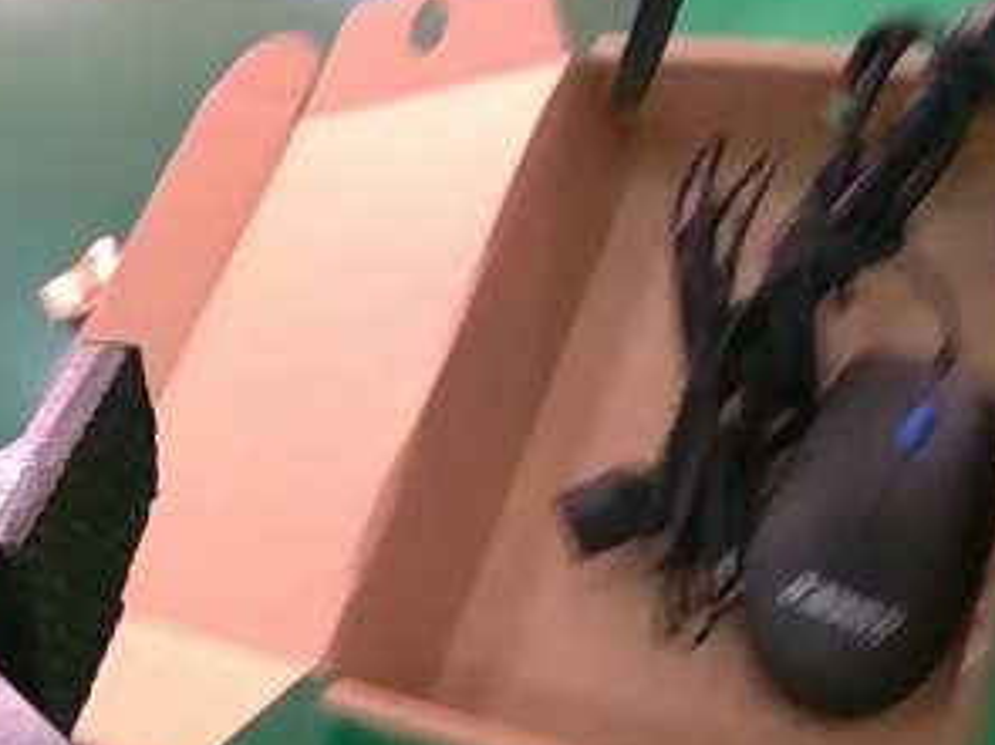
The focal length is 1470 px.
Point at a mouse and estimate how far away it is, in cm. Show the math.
Position in the image: (861, 561)
Edges: (802, 705), (951, 369)
Apparent span = √((951 − 802)² + (705 − 369)²) = 368 px
Real span ≈ 10.2 cm
Depth = focal length × real span / apparent span = 1470 × 10.2 / 368 = 40.7 cm
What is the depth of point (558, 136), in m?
0.514
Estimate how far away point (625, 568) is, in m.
0.469
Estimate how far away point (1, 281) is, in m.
0.667
